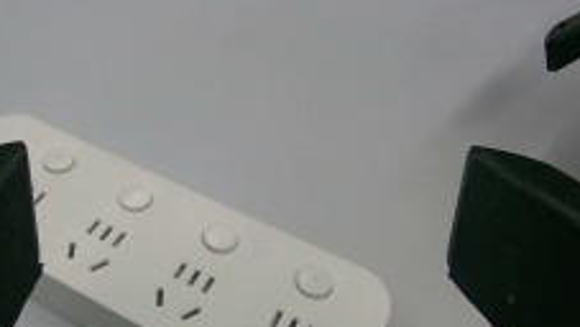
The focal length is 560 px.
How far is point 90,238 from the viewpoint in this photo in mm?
218

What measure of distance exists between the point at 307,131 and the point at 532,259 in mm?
239

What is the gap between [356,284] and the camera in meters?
0.22

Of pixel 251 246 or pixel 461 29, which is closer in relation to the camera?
pixel 251 246

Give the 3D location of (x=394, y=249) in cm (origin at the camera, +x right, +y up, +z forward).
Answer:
(4.9, -4.2, 27.7)

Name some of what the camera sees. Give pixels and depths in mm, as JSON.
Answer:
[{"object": "round buttons", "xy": [221, 238], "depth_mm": 226}]

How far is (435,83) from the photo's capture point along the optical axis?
1.225 feet

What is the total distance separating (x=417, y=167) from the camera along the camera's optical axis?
319 mm

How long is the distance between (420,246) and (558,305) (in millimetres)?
197

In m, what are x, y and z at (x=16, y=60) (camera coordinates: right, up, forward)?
(-0.174, 0.067, 0.336)

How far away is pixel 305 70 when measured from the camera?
365 mm

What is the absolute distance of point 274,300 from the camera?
0.697 ft

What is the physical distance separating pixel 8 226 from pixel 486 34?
0.39m

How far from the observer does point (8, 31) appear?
35.4 cm

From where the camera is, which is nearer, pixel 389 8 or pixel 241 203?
pixel 241 203

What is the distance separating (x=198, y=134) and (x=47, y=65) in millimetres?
113

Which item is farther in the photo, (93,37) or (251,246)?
(93,37)

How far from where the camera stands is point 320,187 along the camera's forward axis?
298 millimetres
